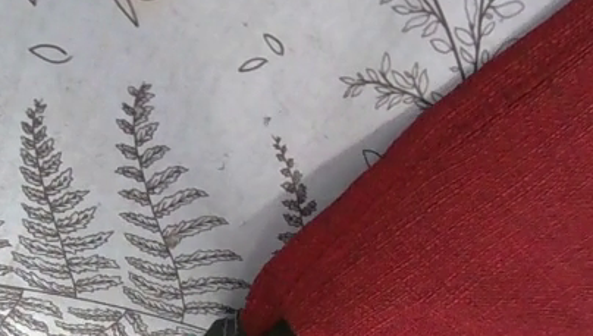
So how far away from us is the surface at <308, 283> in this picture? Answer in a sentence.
Looking through the camera, the surface at <308, 283> is about 14.5 cm away.

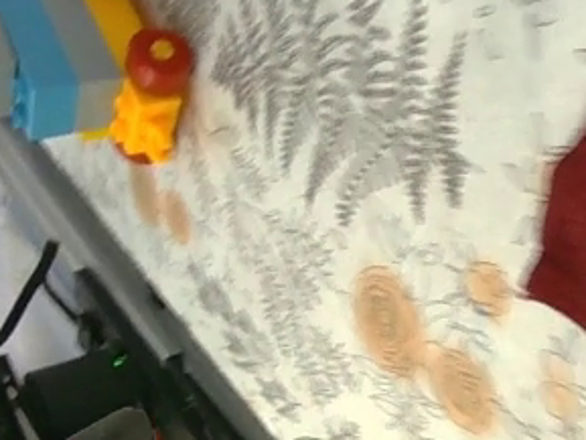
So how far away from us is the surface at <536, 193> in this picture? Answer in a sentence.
Looking through the camera, the surface at <536, 193> is about 22.6 cm away.

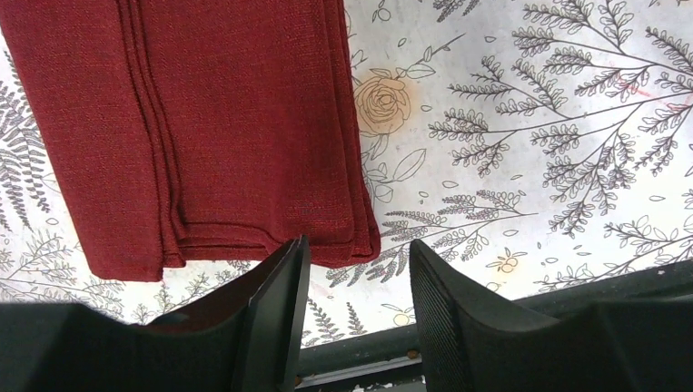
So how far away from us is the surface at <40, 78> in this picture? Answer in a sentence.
Looking through the camera, the surface at <40, 78> is about 19.6 cm away.

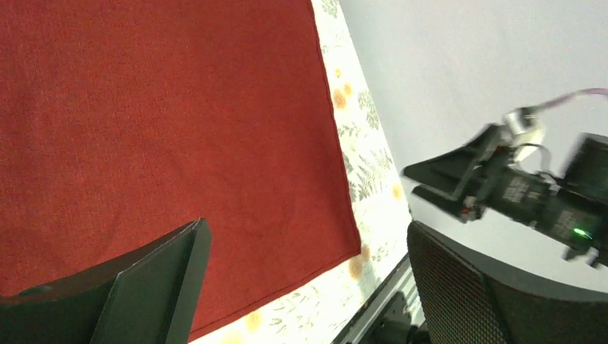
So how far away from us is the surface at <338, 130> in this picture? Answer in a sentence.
Looking through the camera, the surface at <338, 130> is about 61.8 cm away.

